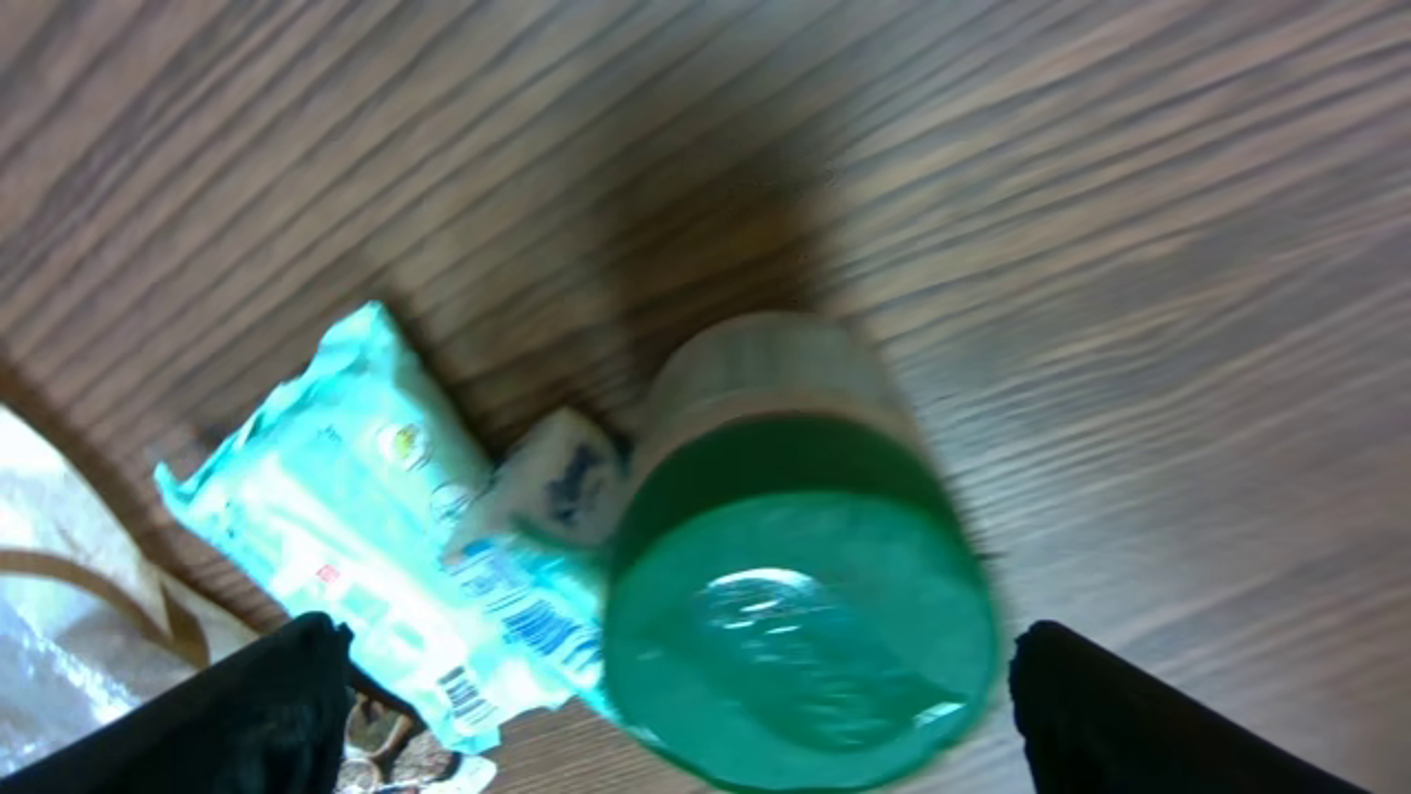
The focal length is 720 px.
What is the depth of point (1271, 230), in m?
0.166
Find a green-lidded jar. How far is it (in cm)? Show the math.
Pixel: (801, 629)
Opposite edges: (618, 552), (971, 552)
Span in the image = 971 − 618 = 353 px
Real span ≈ 5.4 cm
Depth = focal length × real span ÷ span in the image = 720 × 5.4 ÷ 353 = 11.0 cm
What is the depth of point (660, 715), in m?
0.119
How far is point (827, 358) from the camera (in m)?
0.146
